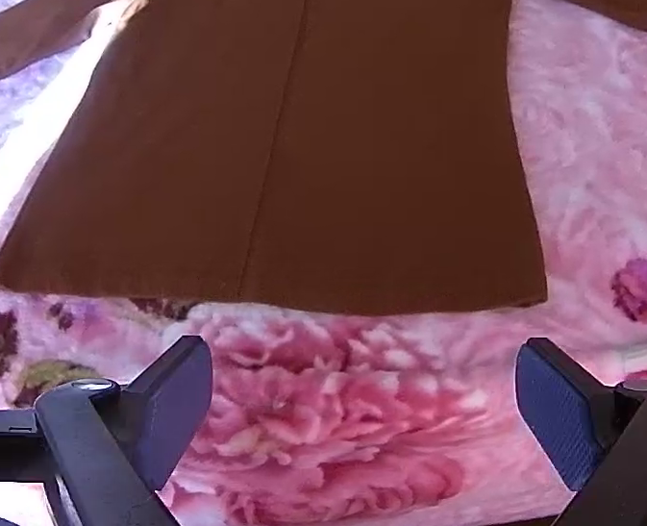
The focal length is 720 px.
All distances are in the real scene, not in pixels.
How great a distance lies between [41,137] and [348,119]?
1.000 feet

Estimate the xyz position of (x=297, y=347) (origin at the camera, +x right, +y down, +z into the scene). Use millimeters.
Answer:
(-18, 59, 499)

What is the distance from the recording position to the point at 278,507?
51.8cm

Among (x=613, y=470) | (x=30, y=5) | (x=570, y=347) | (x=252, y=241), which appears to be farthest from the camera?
(x=30, y=5)

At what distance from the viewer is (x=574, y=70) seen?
58.4 cm

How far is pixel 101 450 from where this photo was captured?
8.0cm

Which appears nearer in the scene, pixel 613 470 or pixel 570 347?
pixel 613 470

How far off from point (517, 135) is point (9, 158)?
47.6cm

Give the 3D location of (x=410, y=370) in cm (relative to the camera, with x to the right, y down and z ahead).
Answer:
(5.8, 7.3, 47.9)

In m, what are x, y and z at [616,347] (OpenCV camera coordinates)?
(0.200, 0.062, 0.460)

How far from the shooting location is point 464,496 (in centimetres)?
52.8

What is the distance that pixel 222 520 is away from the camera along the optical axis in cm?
52.6

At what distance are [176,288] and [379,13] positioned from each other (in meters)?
0.330

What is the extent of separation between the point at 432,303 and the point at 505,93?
0.675 ft

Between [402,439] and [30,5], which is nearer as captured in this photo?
[402,439]

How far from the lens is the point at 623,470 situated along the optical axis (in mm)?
72

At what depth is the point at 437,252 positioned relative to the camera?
20.22 inches

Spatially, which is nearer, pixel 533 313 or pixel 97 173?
pixel 533 313

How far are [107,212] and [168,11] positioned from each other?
260 mm

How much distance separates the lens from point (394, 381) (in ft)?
1.563

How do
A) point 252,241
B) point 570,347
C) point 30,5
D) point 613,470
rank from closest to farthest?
point 613,470, point 570,347, point 252,241, point 30,5

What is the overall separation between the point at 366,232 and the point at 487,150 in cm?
11.9

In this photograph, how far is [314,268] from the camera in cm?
52.6
